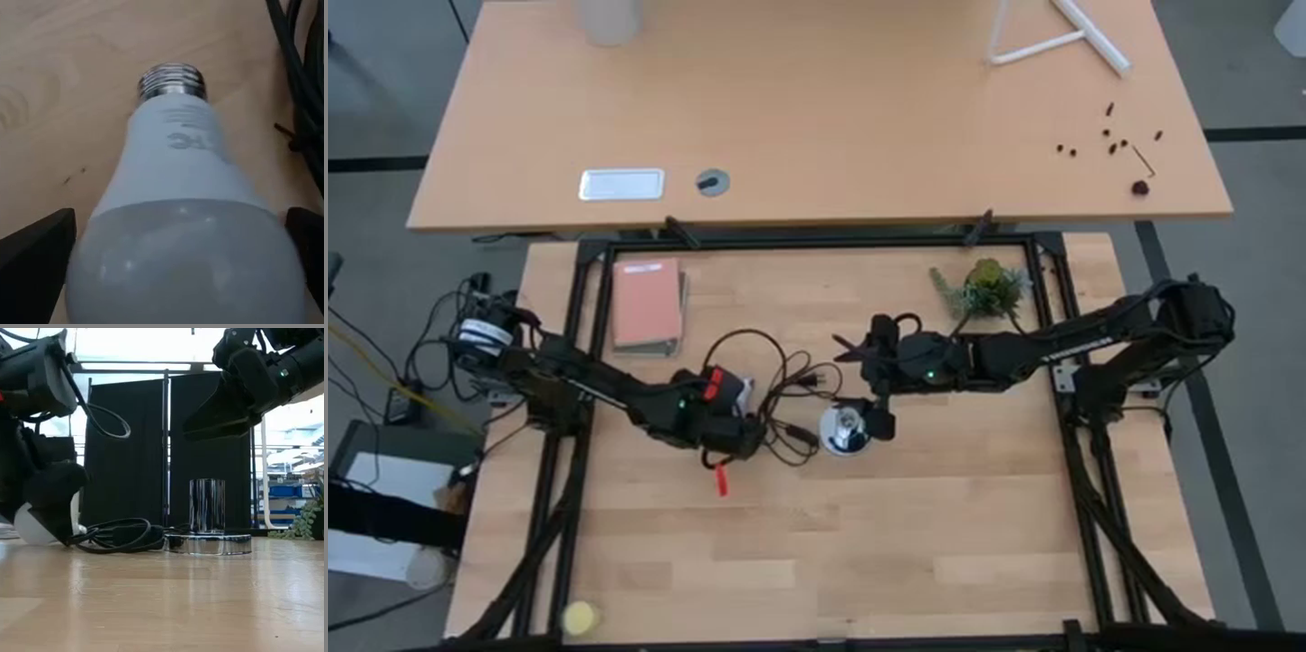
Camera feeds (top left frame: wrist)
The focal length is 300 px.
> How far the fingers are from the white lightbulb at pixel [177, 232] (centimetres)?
5.2
